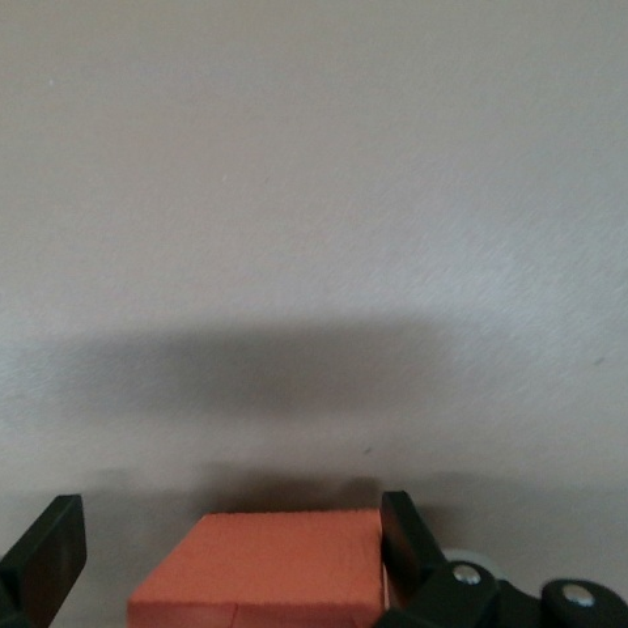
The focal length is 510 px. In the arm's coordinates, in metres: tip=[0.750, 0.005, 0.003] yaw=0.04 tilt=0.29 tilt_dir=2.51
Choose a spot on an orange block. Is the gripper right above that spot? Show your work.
Orange block: pixel (264, 567)
Spot straight below the gripper: (238, 495)
Error right in the image ≈ 0.018 m
Error up in the image ≈ -0.007 m
Image right, in the arm's axes = (cos(yaw), sin(yaw)) = (cos(0.04), sin(0.04)) = (0.999, 0.040)
Image up, in the arm's axes = (-sin(yaw), cos(yaw)) = (-0.040, 0.999)
Move = error right · image right + error up · image up = 0.018 · (0.999, 0.040) + (-0.007) · (-0.040, 0.999) = (0.018, -0.006) m
New position = tip + move = (0.750, 0.005) + (0.018, -0.006) = (0.768, -0.001) m
Length of the move = √(0.018² + (-0.006)²) = 0.019 m
Lined up (within 0.02 m)? 0.019 < 0.02, so yes
